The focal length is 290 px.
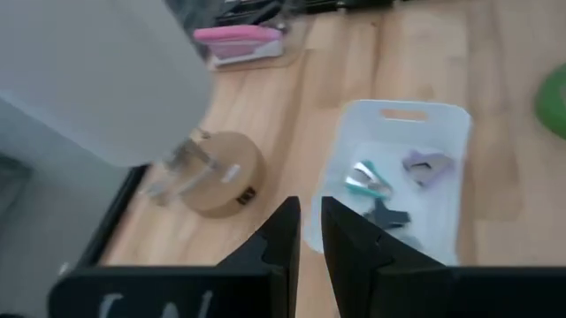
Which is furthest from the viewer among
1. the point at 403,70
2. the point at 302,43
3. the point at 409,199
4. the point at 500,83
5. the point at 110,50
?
the point at 302,43

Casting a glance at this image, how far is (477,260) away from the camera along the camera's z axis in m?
0.309

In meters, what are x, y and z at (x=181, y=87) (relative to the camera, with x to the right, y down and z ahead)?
(-0.098, -0.070, 0.269)

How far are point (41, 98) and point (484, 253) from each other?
433 millimetres

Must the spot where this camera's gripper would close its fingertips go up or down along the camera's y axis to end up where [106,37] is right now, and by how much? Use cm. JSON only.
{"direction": "up", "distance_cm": 10.7}

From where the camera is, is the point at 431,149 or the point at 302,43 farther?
the point at 302,43

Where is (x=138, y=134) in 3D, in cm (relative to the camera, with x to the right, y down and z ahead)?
(-13.7, -2.5, 26.5)

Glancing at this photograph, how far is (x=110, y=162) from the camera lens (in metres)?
0.291

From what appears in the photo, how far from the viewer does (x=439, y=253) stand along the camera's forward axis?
31.5 centimetres

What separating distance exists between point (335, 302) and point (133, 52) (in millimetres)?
322

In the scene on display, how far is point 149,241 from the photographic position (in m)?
0.453

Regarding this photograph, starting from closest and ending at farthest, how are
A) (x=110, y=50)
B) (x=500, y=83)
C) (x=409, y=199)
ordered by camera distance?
(x=110, y=50) < (x=409, y=199) < (x=500, y=83)

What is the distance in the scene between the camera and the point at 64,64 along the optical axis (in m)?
0.195

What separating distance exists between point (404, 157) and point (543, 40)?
0.963 ft

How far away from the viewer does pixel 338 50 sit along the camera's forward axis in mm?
552

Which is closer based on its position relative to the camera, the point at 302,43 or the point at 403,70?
the point at 403,70

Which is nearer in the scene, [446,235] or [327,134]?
[446,235]

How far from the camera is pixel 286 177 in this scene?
43.9 cm

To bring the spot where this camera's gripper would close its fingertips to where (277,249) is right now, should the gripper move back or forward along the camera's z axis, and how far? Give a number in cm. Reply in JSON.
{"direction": "back", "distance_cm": 4.4}

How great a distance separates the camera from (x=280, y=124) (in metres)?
0.499

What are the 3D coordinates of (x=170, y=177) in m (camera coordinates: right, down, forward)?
(-0.191, 0.027, 0.473)

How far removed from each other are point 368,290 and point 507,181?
14.60 inches

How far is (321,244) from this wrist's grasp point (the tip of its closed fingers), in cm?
19.4

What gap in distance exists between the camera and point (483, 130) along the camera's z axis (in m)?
0.380

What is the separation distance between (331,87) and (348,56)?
3.20 inches

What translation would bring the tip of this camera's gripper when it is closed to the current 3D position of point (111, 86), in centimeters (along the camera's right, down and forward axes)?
(-14.6, -7.8, 11.3)

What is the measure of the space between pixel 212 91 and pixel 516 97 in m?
0.406
